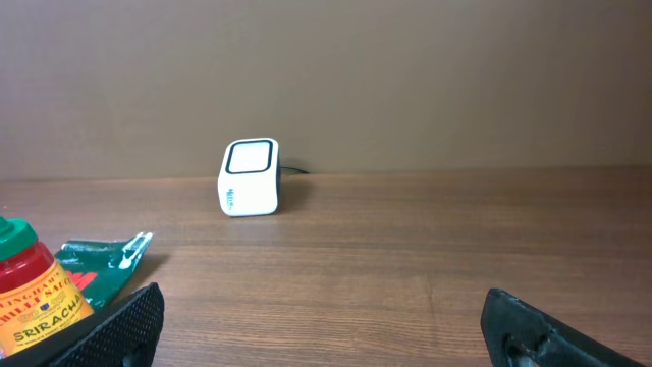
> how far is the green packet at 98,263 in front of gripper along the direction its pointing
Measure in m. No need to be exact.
~0.25 m
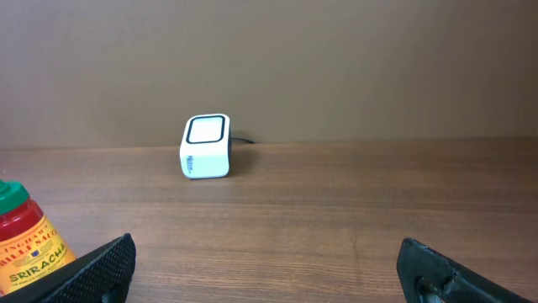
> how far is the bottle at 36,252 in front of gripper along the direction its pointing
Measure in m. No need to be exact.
~0.10 m
